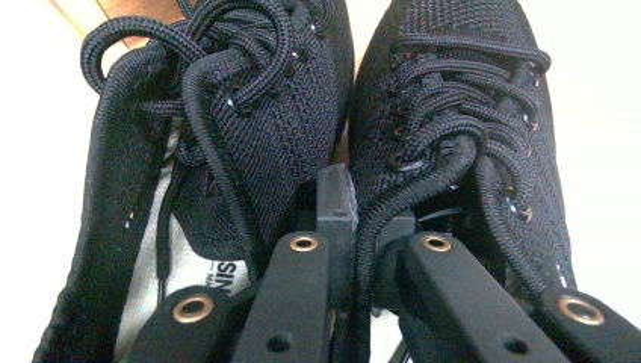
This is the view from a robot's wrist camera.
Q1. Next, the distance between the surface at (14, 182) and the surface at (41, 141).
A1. About 1.1 inches.

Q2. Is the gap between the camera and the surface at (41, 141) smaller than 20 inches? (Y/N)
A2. Y.

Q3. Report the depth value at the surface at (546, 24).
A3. About 8.5 inches.

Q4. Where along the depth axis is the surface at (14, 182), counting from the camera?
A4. About 7.8 inches.

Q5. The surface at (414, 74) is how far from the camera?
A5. About 3.9 inches.

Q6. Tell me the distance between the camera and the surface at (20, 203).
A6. About 7.6 inches.

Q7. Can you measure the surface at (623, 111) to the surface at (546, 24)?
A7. About 2.9 inches.

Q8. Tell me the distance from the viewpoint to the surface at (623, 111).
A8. About 7.5 inches.

